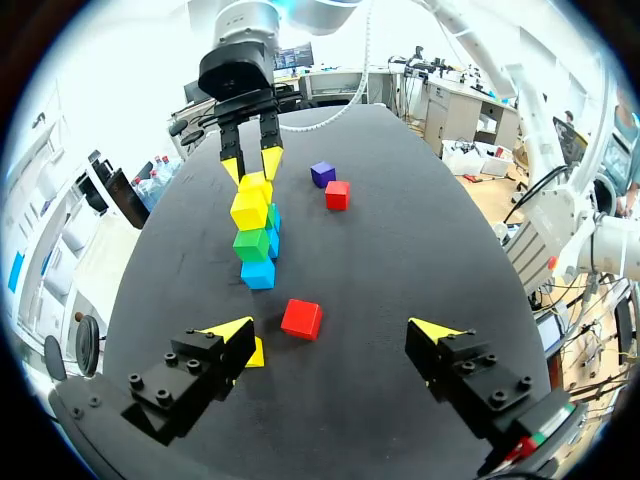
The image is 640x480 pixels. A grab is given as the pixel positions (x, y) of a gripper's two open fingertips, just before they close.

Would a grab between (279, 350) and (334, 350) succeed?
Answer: No

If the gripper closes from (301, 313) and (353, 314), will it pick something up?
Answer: No

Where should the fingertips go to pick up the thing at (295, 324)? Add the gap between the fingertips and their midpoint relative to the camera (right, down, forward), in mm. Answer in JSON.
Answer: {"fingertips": [[280, 317], [330, 328]], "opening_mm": 54, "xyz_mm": [-26, 80, 204]}

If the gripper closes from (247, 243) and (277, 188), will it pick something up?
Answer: Yes

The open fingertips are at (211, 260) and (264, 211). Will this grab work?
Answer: No

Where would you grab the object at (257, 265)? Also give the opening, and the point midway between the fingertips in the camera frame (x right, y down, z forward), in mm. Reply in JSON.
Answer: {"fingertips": [[233, 236], [285, 192]], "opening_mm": 83, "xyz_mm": [-80, -36, 232]}

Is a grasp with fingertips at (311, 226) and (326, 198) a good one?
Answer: No

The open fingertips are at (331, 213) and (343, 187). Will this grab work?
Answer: Yes

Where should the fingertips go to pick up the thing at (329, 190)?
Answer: [[321, 198], [355, 200]]

